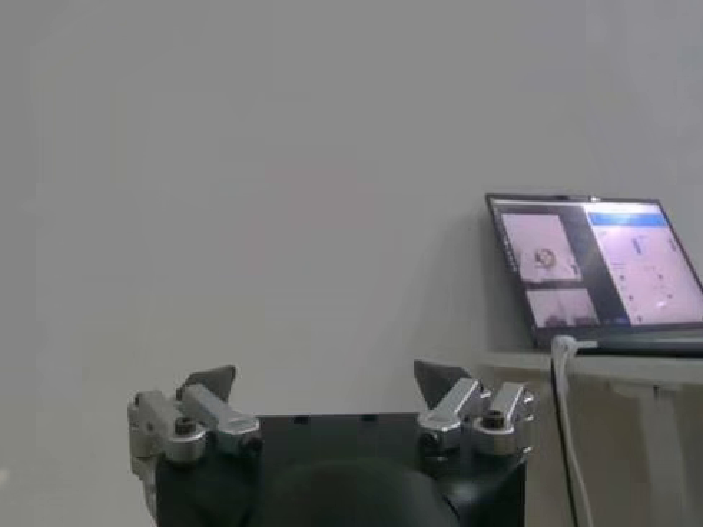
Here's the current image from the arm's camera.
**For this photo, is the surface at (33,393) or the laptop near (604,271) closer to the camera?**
surface at (33,393)

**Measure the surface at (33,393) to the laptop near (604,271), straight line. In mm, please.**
828

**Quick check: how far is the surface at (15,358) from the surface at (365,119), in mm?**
596

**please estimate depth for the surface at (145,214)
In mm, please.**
632

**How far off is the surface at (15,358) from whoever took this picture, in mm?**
561

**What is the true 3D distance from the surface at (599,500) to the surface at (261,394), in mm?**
440

